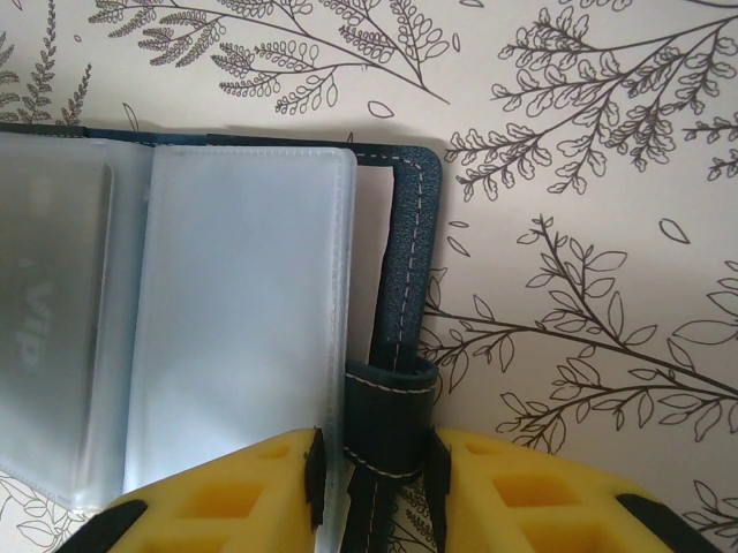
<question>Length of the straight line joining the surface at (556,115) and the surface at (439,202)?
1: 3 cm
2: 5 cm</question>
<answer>1</answer>
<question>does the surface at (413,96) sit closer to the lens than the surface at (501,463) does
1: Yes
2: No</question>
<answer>2</answer>
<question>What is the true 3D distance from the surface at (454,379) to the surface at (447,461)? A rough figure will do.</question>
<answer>2 cm</answer>
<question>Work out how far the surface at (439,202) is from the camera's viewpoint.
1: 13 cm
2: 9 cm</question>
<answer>2</answer>
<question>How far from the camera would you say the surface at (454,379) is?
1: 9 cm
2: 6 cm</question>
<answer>1</answer>
